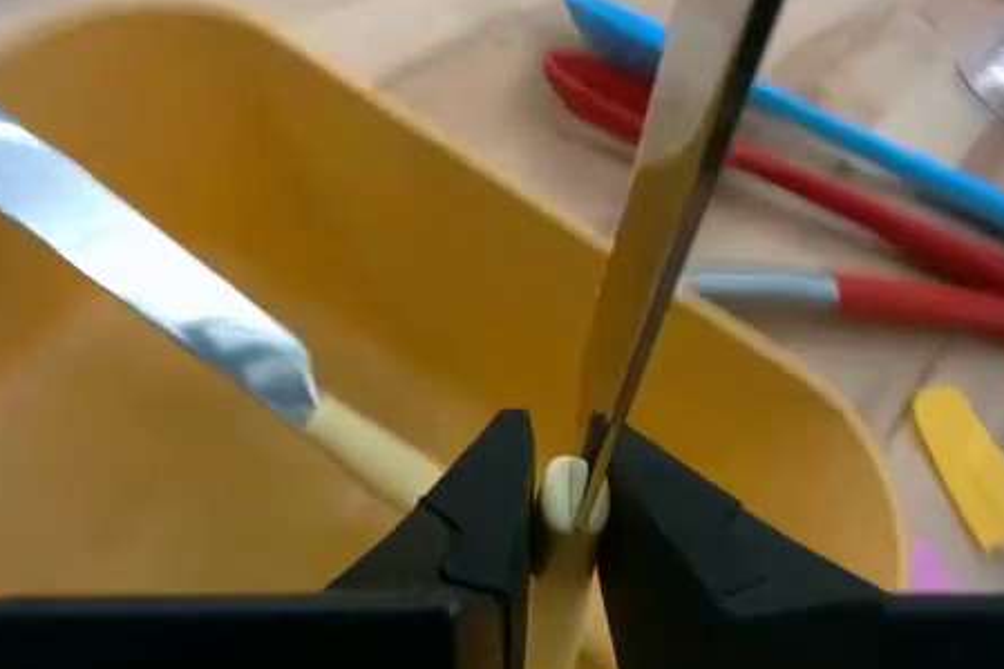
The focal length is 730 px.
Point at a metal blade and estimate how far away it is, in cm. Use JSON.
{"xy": [25, 177], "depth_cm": 13.6}
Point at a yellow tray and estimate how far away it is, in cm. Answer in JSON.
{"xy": [16, 455], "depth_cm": 17.7}
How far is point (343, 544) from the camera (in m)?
0.190
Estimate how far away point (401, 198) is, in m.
0.182
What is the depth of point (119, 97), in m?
0.168
